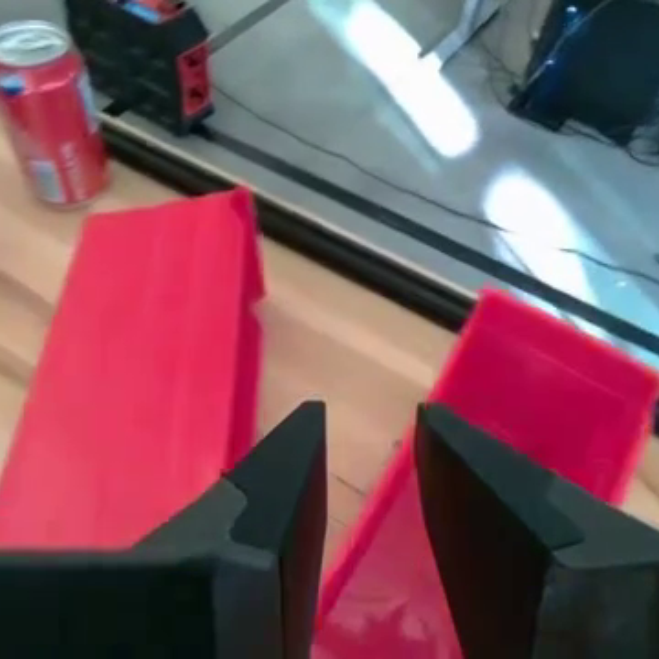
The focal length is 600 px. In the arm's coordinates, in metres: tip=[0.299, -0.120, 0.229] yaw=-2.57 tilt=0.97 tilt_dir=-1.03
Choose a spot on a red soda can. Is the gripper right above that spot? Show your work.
Red soda can: at (35, 75)
Spot straight below the gripper: (319, 632)
Error right in the picture ≈ -0.191 m
Error up in the picture ≈ 0.306 m
Picture right, in the arm's axes = (cos(yaw), sin(yaw)) = (cos(-2.57), sin(-2.57)) = (-0.841, -0.541)
Picture up, in the arm's axes = (-sin(yaw), cos(yaw)) = (0.541, -0.841)
Move = error right × picture right + error up × picture up = -0.191 × (-0.841, -0.541) + 0.306 × (0.541, -0.841) = (0.326, -0.154) m
Goal = tip + move = (0.299, -0.120) + (0.326, -0.154) = (0.625, -0.274) m
Distance to move = √(0.326² + (-0.154)²) = 0.361 m
Lined up (within 0.02 m)? 0.361 ≥ 0.02, so no
